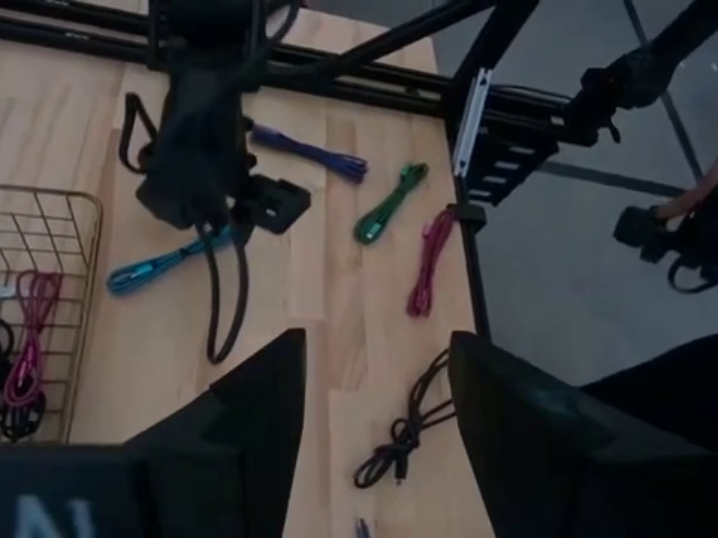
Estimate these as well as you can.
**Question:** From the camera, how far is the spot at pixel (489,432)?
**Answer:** About 8.6 centimetres

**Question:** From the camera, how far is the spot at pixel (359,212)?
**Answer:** About 66.3 centimetres

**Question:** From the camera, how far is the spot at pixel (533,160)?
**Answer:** About 88.4 centimetres

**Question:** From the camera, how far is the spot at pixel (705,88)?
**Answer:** About 295.8 centimetres

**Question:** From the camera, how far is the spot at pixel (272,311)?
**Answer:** About 56.4 centimetres

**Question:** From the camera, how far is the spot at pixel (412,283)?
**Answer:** About 64.1 centimetres

